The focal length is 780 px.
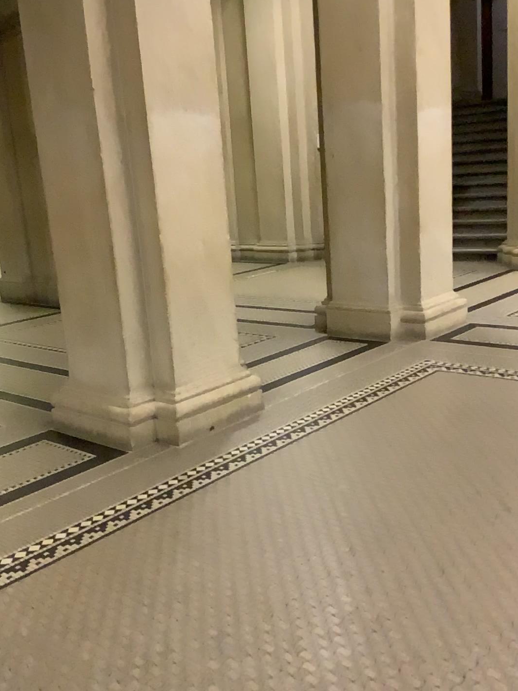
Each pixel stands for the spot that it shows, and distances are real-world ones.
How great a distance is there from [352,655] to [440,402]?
242 centimetres

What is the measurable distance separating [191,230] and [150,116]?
626 millimetres

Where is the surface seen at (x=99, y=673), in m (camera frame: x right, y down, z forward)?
(-0.47, 0.97, 2.30)

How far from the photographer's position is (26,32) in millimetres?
4114

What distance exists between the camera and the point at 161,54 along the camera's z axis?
3.92 m

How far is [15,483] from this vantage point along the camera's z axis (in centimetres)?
377

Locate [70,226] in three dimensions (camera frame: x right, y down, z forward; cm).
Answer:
(-102, -65, 420)

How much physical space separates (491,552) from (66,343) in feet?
8.52

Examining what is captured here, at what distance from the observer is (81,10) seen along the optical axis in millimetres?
3822

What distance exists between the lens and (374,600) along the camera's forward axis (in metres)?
2.57

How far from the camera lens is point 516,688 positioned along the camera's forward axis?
6.93ft

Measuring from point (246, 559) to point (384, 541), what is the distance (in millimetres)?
533

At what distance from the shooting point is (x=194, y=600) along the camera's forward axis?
2.65 metres

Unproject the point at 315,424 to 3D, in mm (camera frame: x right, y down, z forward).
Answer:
(316, 440, 4334)

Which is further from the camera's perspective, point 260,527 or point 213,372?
point 213,372

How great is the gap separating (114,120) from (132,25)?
48 centimetres

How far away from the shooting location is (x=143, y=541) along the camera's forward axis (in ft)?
10.2

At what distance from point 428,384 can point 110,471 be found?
210 centimetres

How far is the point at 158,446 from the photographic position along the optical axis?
13.7 feet
